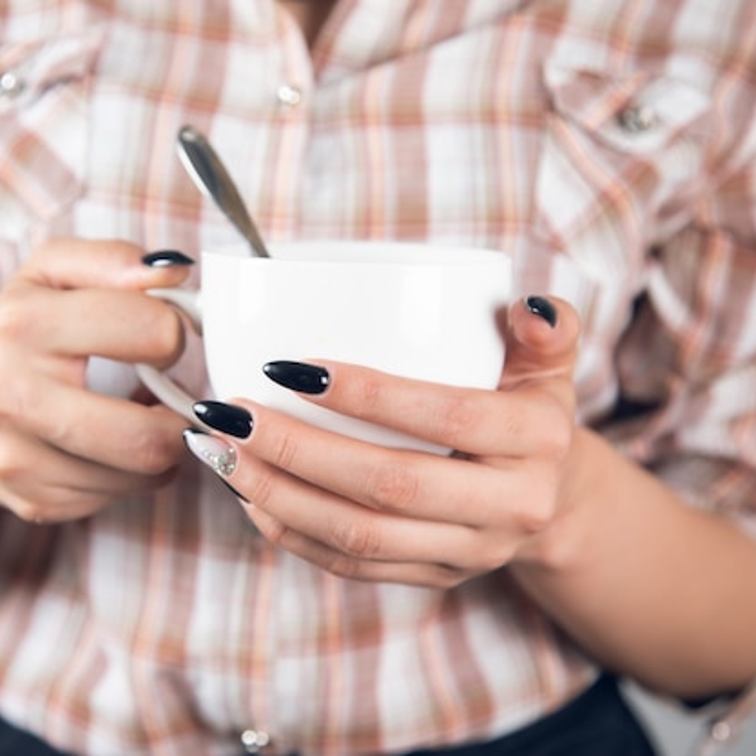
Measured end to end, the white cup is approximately 11.1cm.
